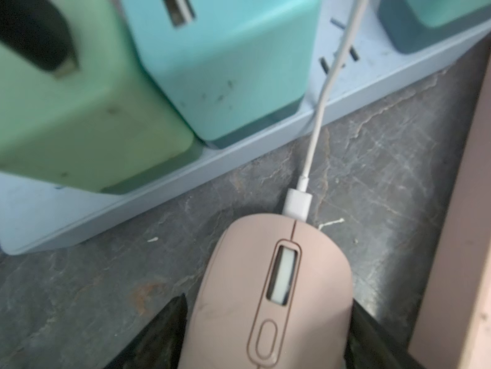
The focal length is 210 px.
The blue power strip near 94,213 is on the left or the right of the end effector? Left
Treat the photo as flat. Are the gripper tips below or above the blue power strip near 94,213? Below
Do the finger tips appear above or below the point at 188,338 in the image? Above
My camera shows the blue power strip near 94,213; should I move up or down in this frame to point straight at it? Up
